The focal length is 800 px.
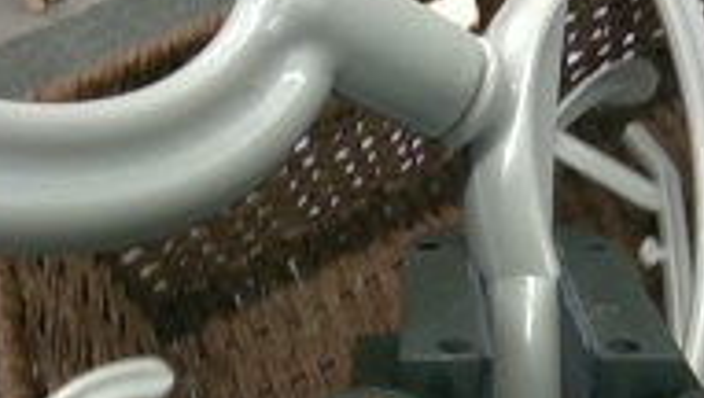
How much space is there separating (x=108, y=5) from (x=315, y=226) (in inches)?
53.37

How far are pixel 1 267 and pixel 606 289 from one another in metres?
0.192

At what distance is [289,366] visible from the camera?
31.0 centimetres

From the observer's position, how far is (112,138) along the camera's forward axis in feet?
0.234

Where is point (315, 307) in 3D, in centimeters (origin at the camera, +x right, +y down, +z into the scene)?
(-1.4, 4.4, 32.2)

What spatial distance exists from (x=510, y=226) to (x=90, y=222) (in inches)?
1.86

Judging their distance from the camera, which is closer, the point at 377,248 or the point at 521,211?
the point at 521,211

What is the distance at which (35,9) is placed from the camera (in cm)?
161.1

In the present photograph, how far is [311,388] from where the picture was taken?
11.88 inches

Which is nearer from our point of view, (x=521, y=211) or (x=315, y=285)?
(x=521, y=211)

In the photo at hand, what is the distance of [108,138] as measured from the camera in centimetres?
7.1

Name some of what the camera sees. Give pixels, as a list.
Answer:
- pale grey plastic coat hanger (525,163)

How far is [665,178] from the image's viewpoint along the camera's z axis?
29.7 cm

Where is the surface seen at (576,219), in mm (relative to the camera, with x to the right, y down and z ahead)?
(91, 8, 316)

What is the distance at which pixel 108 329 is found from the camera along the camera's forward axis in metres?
0.276

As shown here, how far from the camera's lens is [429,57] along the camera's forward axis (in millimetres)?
89

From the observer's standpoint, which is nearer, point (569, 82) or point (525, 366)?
point (525, 366)
